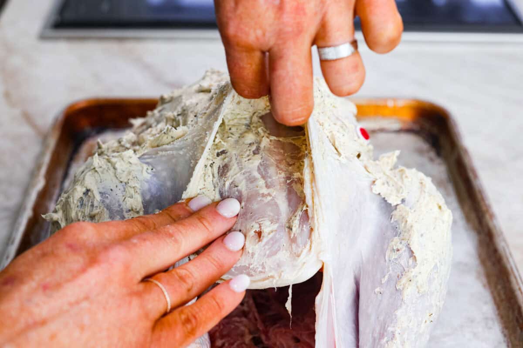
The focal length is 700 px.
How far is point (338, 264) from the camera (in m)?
0.414
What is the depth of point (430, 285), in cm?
41.6
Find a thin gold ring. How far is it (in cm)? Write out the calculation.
Pixel: (162, 290)
Edges: (151, 278), (170, 311)
Size in the image = √((170 - 151)² + (311 - 278)²) = 38 px
True size ≈ 1.9 cm
Depth = focal length · true size / size in the image = 700 · 1.9 / 38 = 35.0 cm
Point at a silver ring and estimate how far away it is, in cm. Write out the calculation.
Pixel: (337, 51)
Edges: (319, 55), (357, 46)
Size in the image = √((357 - 319)² + (55 - 46)²) = 39 px
True size ≈ 1.9 cm
Depth = focal length · true size / size in the image = 700 · 1.9 / 39 = 34.1 cm
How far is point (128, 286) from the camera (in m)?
0.340
